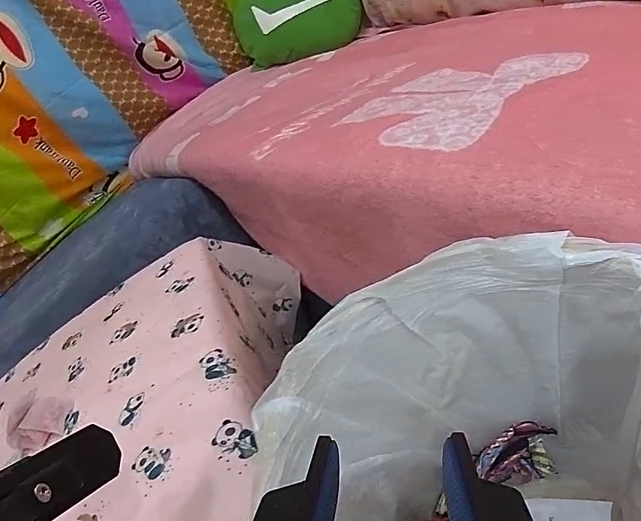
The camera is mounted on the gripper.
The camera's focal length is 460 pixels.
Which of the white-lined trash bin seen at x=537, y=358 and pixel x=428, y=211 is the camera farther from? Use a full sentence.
Of the white-lined trash bin seen at x=537, y=358 and pixel x=428, y=211, the more distant from the viewpoint is pixel x=428, y=211.
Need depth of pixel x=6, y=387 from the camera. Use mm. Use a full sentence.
Pixel x=6, y=387 is at a depth of 512 mm.
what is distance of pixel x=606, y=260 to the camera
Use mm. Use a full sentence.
The camera is separated from pixel x=606, y=260 by 228 mm.
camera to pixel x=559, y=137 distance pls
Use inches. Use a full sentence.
In camera coordinates, pixel x=559, y=137 has a depth of 12.5 in.
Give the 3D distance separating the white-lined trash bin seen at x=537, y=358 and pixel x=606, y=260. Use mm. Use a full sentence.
In the real scene, the white-lined trash bin seen at x=537, y=358 and pixel x=606, y=260 are separated by 106 mm, point to point.
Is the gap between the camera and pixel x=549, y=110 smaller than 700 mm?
Yes
